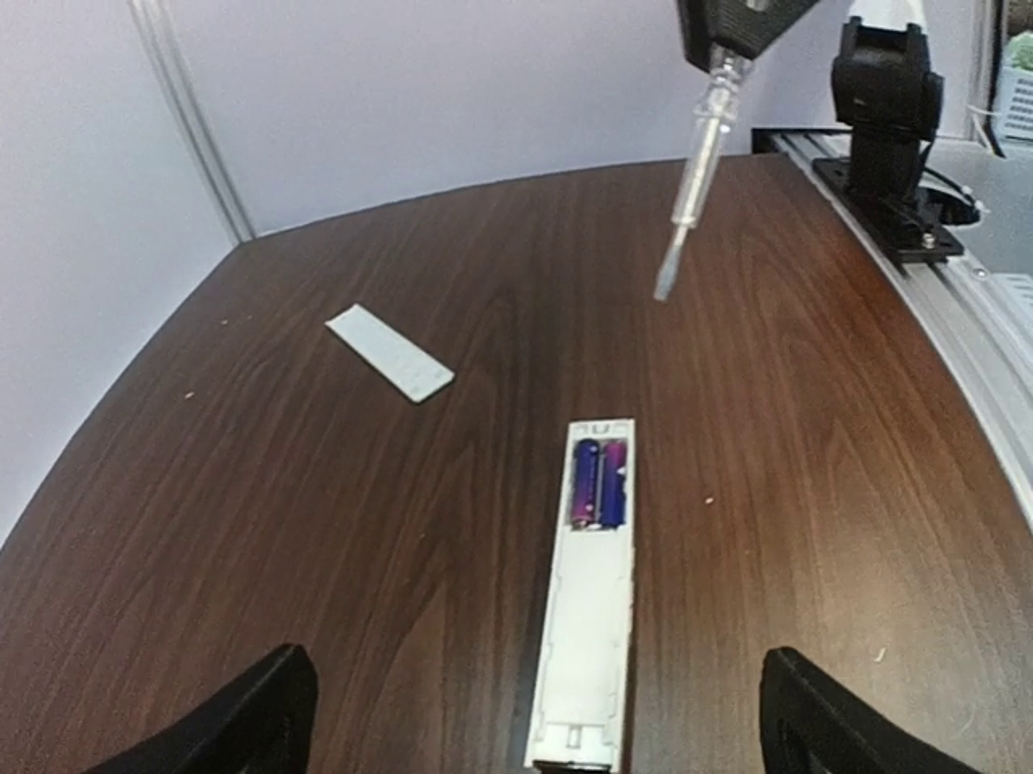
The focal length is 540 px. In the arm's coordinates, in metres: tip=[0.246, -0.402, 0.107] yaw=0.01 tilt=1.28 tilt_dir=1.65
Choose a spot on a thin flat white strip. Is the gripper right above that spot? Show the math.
Thin flat white strip: at (389, 353)
Going straight down, the gripper lands at: (590, 756)
Offset right in the picture ≈ -0.122 m
Offset up in the picture ≈ 0.256 m
Picture right, in the arm's axes = (cos(yaw), sin(yaw)) = (cos(0.01), sin(0.01)) = (1.000, 0.010)
Picture up, in the arm's axes = (-sin(yaw), cos(yaw)) = (-0.010, 1.000)
Move = offset right × picture right + offset up × picture up = -0.122 × (1.000, 0.010) + 0.256 × (-0.010, 1.000) = (-0.125, 0.255) m
New position = tip + move = (0.246, -0.402) + (-0.125, 0.255) = (0.121, -0.147) m
Distance to move = √((-0.125)² + 0.255²) = 0.284 m
Lined up (within 0.02 m)? 0.284 ≥ 0.02, so no
